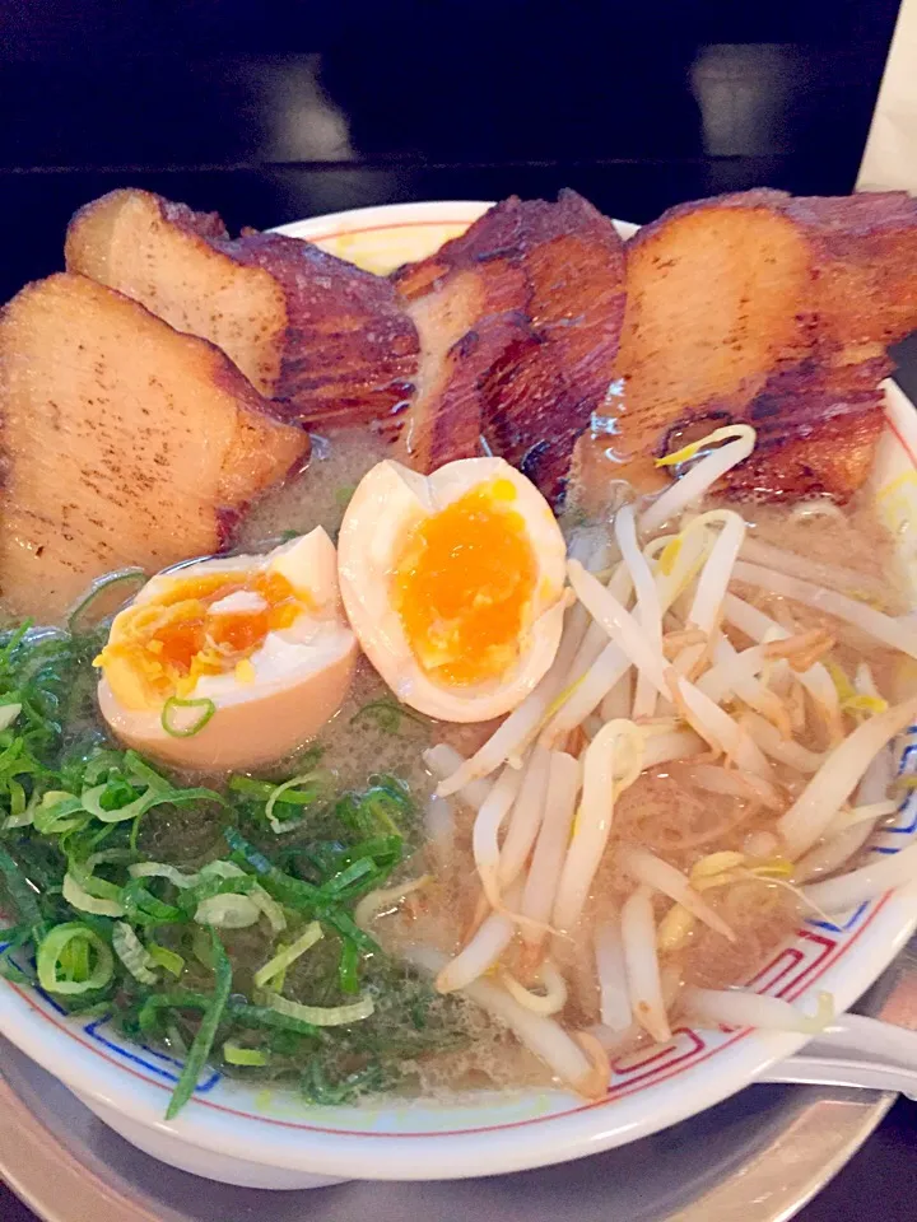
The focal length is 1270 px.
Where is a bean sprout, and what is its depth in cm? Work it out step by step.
Location: (657, 672)
Opposite edges: (568, 565), (764, 774)
Size in the image = √((764 − 568)² + (774 − 565)²) = 287 px
True size ≈ 5.5 cm
Depth = focal length × true size ÷ size in the image = 1270 × 5.5 ÷ 287 = 24.3 cm
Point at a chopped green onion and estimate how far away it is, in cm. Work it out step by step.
Location: (204, 1031)
Opposite edges: (173, 1118), (219, 940)
Size in the image = √((219 − 173)² + (1118 − 940)²) = 184 px
True size ≈ 3.0 cm
Depth = focal length × true size ÷ size in the image = 1270 × 3.0 ÷ 184 = 20.7 cm
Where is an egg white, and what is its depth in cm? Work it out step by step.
Location: (381, 558)
Opposite edges: (391, 463), (498, 716)
Size in the image = √((498 − 391)² + (716 − 463)²) = 275 px
True size ≈ 5.4 cm
Depth = focal length × true size ÷ size in the image = 1270 × 5.4 ÷ 275 = 24.9 cm
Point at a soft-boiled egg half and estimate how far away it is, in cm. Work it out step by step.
Location: (455, 583)
Opposite edges: (427, 476), (488, 716)
Size in the image = √((488 − 427)² + (716 − 476)²) = 248 px
True size ≈ 4.9 cm
Depth = focal length × true size ÷ size in the image = 1270 × 4.9 ÷ 248 = 25.1 cm
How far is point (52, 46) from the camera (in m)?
0.384
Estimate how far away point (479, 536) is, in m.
0.253
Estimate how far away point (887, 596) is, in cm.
26.8
